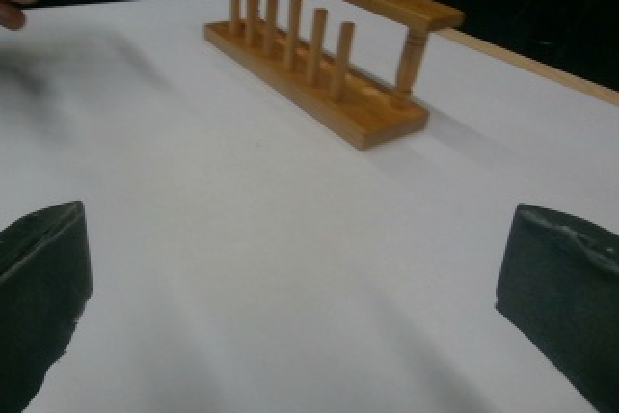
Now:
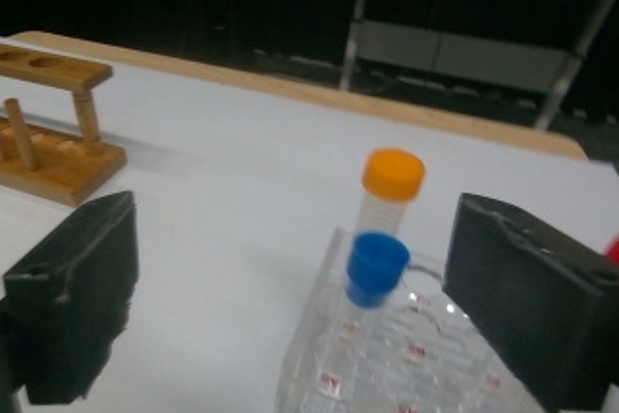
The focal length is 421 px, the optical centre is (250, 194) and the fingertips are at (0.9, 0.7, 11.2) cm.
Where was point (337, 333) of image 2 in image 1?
out of view
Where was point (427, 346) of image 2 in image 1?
out of view
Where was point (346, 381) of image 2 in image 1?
out of view
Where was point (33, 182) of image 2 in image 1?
[331, 111]
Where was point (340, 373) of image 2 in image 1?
out of view
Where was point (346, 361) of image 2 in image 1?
out of view
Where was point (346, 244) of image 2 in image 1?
out of view
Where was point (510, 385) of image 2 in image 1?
out of view
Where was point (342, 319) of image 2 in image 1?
out of view
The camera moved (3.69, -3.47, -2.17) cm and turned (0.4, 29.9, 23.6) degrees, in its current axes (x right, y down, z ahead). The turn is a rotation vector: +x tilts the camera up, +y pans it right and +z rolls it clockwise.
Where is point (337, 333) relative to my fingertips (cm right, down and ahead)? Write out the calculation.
In image 1: out of view, so can't triangulate
Estimated depth ≈ 15.0 cm
Right of the camera = (x − centre x) × depth / focal length = (337 − 250) × 15.0 / 421 = 3.1 cm
Down from the camera = (y − centre y) × depth / focal length = (333 − 194) × 15.0 / 421 = 5.0 cm
Offset = (right, down, depth) − fingertips = (3.1, 5.0, 15.0) − (0.9, 0.7, 11.2) = (2.2, 4.3, 3.8) cm
Is that point where the fingertips would close? no
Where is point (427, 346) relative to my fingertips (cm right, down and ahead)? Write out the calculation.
In image 1: out of view, so can't triangulate
Estimated depth ≈ 15.0 cm
Right of the camera = (x − centre x) × depth / focal length = (427 − 250) × 15.0 / 421 = 6.3 cm
Down from the camera = (y − centre y) × depth / focal length = (346 − 194) × 15.0 / 421 = 5.4 cm
Offset = (right, down, depth) − fingertips = (6.3, 5.4, 15.0) − (0.9, 0.7, 11.2) = (5.4, 4.7, 3.8) cm
Is that point where the fingertips would close? no
